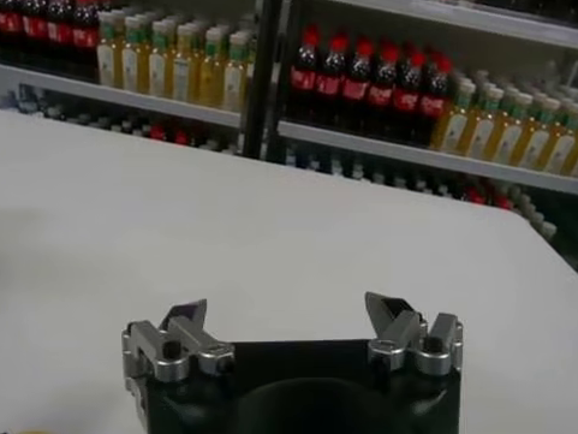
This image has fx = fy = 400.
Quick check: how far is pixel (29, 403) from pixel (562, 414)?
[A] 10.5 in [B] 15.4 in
[B]
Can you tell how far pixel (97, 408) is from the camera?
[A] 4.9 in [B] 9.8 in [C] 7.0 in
[B]
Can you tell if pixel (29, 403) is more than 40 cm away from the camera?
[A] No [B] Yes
[A]
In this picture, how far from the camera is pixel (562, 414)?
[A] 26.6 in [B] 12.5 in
[B]
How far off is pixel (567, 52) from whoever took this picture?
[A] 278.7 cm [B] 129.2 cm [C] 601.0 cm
[B]
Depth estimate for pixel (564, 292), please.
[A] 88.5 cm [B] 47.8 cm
[B]
